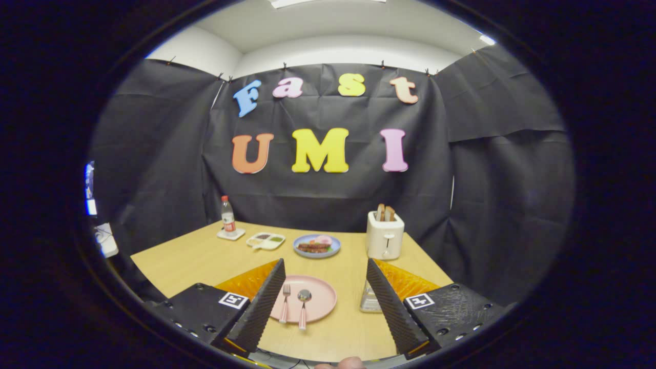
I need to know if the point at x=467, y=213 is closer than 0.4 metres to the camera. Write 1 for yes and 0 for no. 0
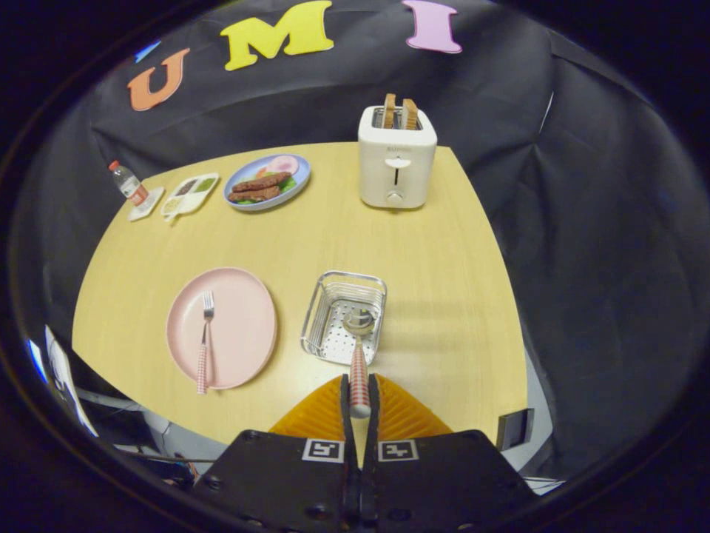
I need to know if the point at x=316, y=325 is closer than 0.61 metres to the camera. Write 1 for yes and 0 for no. 1
